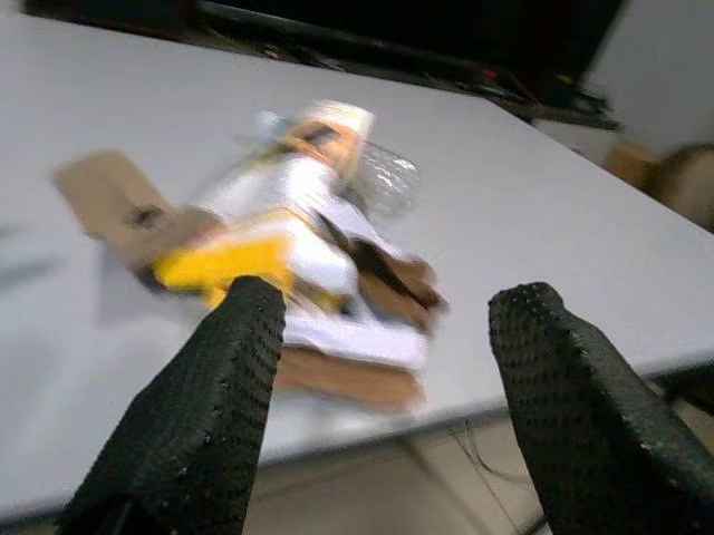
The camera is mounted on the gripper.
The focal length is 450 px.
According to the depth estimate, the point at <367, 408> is 21.5 cm from the camera.
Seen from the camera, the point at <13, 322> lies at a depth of 20.4 cm.
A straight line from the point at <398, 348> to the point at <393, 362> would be 0.9 cm long.
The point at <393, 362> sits 22.8 cm from the camera.
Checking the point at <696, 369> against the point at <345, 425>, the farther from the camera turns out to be the point at <696, 369>.
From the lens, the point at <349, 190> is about 30.0 cm away.
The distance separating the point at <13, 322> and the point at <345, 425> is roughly 15.7 cm.
